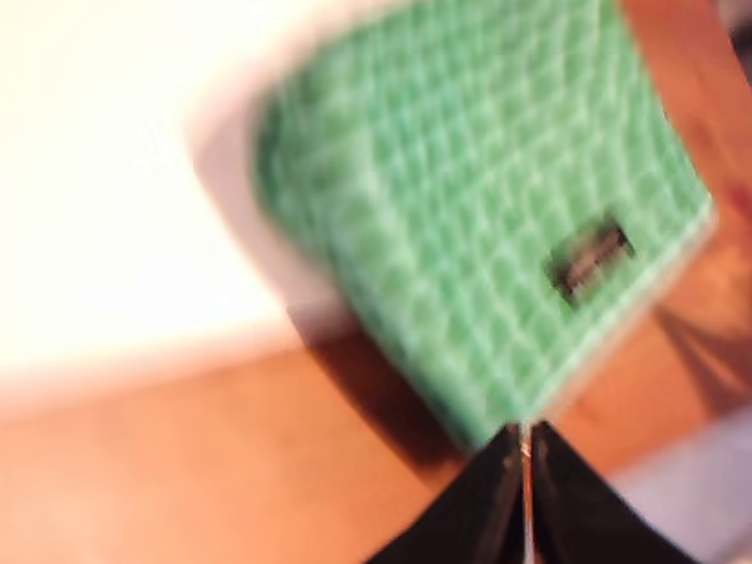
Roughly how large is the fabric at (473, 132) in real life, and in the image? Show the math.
True span ≈ 14.9 cm
Opposite edges: (378, 19), (625, 315)
Span in pixels = sqrt((625 - 378)^2 + (315 - 19)^2) = 386 px
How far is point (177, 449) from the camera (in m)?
0.22
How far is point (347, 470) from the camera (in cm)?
25.8
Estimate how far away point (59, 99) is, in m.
0.23
